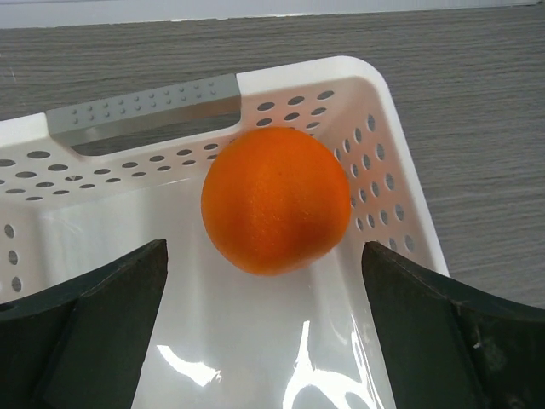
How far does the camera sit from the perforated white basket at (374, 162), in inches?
~6.5 inches.

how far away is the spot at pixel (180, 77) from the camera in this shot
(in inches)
~9.0 inches.

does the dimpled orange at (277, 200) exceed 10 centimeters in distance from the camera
Yes.

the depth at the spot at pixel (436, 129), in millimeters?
~247 millimeters.

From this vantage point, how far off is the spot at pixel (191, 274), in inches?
~8.1 inches.

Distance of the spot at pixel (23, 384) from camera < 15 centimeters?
Yes.

